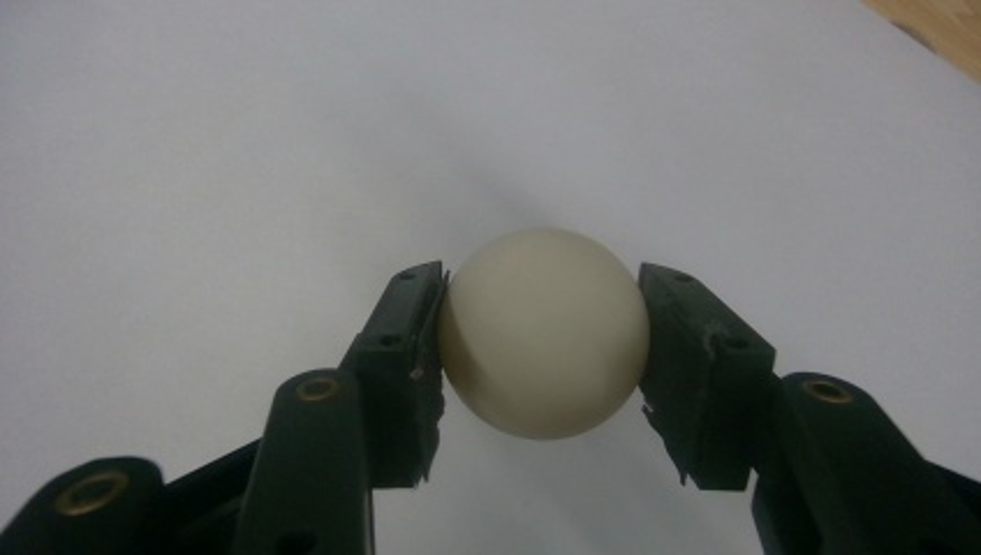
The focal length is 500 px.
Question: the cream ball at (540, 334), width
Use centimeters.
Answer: 3.7

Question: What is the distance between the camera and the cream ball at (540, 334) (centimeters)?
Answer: 8.3

